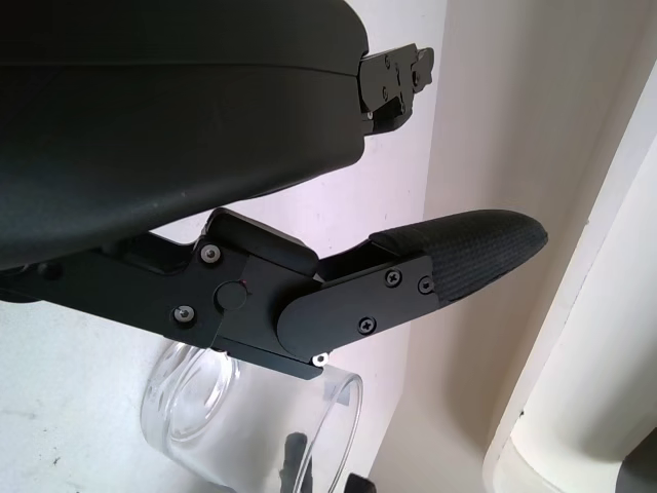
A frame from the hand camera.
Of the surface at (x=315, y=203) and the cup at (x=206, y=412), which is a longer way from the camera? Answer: The surface at (x=315, y=203)
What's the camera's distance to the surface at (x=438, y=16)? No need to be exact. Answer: Around 45 centimeters
